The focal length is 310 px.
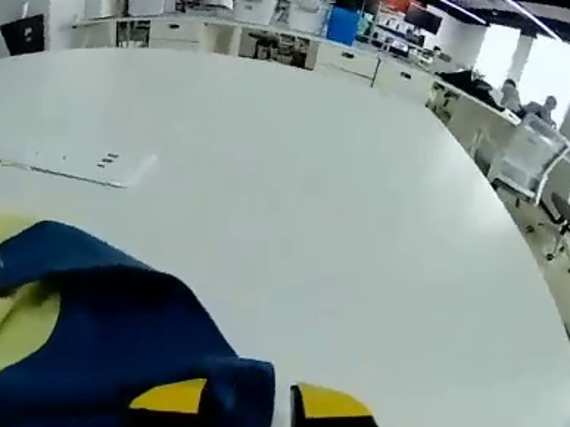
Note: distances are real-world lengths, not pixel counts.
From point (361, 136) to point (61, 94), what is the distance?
1.575 feet

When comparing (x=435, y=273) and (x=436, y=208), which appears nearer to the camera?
(x=435, y=273)

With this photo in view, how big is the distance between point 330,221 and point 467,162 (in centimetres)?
38.9

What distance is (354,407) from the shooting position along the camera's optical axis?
8.3 cm

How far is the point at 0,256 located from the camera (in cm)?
13.0

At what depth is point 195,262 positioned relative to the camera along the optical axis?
19.0 cm

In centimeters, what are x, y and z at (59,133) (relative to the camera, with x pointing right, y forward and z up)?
(-26.0, 28.6, 10.2)

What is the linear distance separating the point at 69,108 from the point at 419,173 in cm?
48.8

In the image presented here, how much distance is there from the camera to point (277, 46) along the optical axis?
12.627 ft

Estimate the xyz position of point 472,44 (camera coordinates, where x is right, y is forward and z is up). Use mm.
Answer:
(3827, 4716, 3410)

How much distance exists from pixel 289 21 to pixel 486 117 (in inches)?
66.45

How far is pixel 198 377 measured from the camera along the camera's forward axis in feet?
0.35

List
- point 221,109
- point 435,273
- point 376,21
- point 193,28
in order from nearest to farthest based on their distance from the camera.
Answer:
point 435,273
point 221,109
point 193,28
point 376,21

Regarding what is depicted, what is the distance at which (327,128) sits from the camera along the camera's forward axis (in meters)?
0.42

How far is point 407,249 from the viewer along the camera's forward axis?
250 mm

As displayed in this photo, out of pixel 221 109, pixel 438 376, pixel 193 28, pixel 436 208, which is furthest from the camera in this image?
pixel 193 28

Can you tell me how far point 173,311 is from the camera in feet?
0.48

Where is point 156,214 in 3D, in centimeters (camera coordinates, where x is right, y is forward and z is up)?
(-9.5, 21.7, 0.0)

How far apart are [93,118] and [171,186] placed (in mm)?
192

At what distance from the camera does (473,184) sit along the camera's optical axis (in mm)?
414

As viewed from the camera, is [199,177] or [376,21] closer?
[199,177]

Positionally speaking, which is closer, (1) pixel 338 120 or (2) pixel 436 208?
(2) pixel 436 208

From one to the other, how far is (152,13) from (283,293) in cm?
228.0
